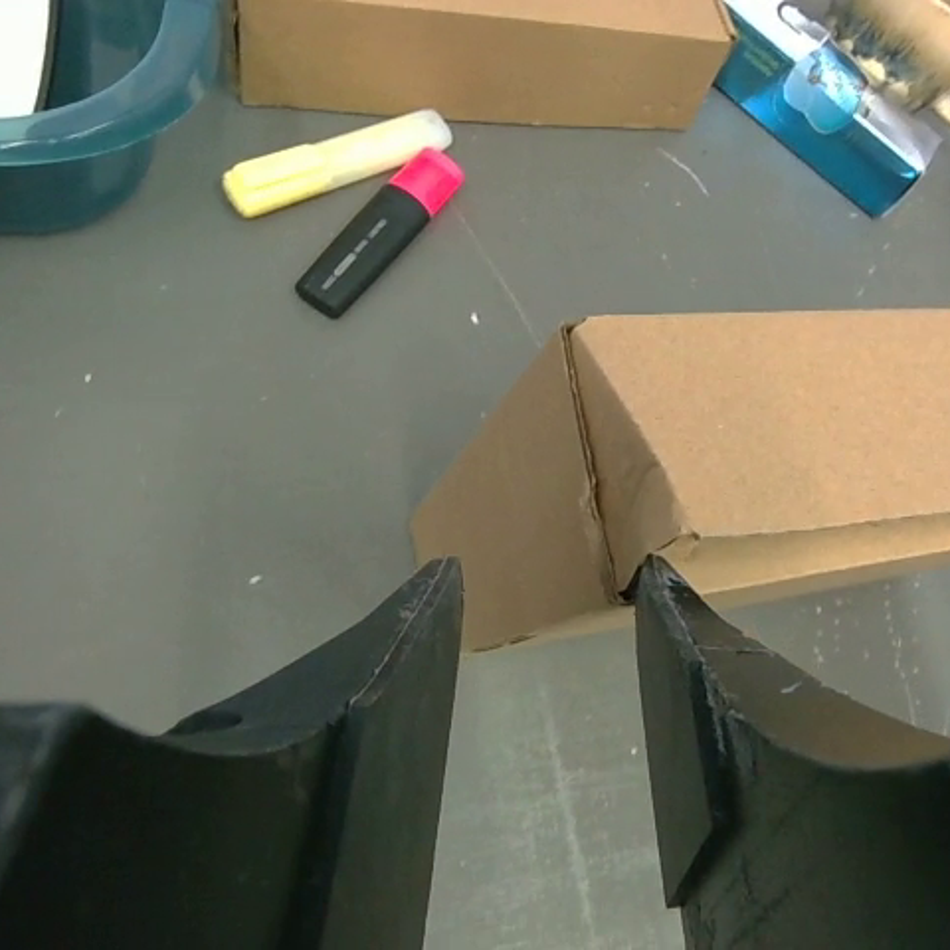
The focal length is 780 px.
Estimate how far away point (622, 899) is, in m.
0.299
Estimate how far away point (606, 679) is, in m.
0.330
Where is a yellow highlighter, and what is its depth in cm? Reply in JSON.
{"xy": [266, 183], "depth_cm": 34.8}
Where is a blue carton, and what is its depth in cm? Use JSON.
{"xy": [786, 74], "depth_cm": 47.7}
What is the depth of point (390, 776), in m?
0.088
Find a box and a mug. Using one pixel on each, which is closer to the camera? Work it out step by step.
Box: pixel (622, 64), depth ≈ 41.3 cm
Mug: pixel (913, 48), depth ≈ 46.9 cm
Depths: 41.3 < 46.9
Closer to the camera: box
